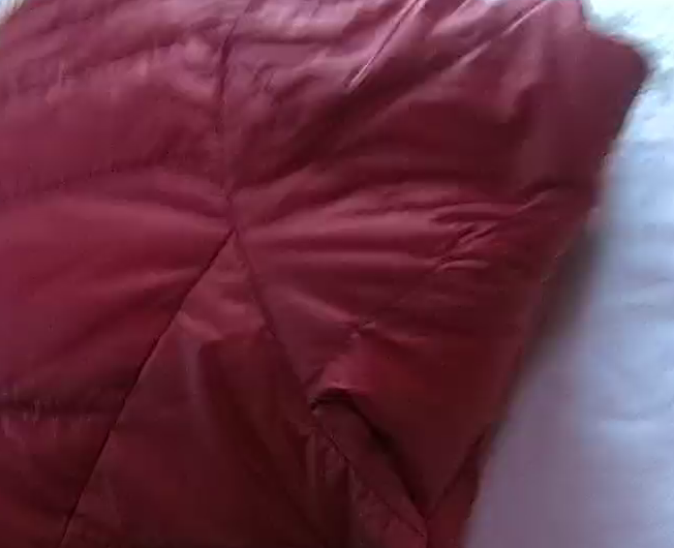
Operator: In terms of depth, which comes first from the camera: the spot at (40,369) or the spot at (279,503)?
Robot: The spot at (279,503) is nearer the lens.
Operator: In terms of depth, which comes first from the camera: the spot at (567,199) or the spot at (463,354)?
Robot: The spot at (463,354) is nearer the lens.
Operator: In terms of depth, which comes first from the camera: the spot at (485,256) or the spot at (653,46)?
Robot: The spot at (485,256) is nearer the lens.
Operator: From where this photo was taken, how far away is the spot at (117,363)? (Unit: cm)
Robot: Estimated at 16.4 cm.
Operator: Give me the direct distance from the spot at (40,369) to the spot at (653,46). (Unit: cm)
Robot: They're about 34.1 cm apart.
